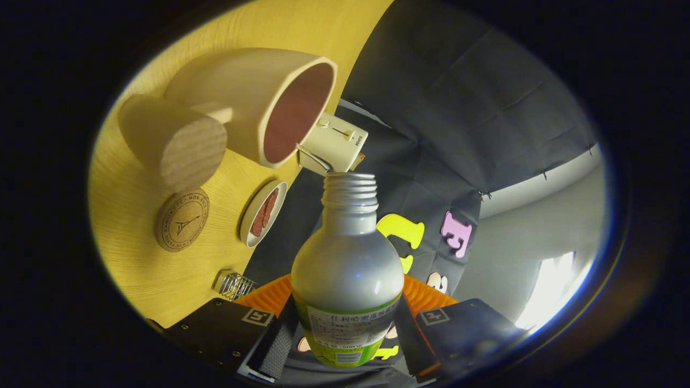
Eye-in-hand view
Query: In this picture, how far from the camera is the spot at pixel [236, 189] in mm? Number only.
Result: 265
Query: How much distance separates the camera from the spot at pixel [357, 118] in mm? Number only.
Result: 975
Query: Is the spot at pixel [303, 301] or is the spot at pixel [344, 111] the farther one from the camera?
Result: spot at pixel [344, 111]
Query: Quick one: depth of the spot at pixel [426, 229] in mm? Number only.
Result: 923
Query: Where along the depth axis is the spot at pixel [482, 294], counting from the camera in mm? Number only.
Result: 1260
